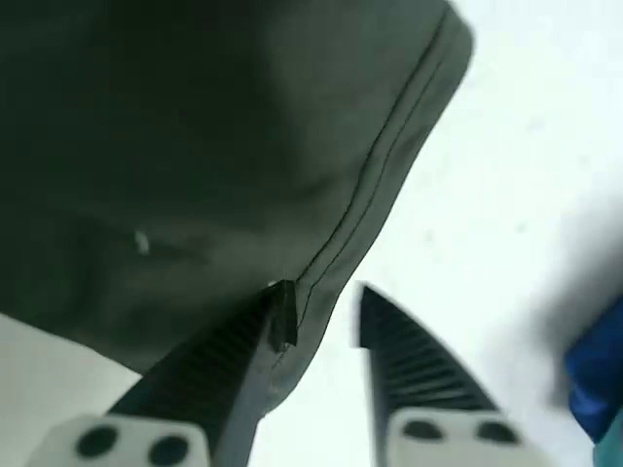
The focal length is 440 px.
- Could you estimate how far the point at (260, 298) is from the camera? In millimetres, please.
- about 122 millimetres
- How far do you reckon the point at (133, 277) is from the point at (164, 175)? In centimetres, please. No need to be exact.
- about 4 centimetres
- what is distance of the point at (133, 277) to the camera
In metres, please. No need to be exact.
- about 0.16 metres
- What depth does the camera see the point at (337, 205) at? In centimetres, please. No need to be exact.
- about 17 centimetres
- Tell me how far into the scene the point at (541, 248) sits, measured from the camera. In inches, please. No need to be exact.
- about 7 inches
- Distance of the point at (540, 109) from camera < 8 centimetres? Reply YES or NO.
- NO
